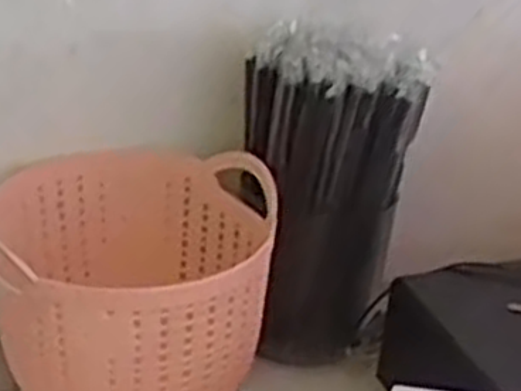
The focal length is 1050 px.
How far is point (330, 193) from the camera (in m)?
0.660
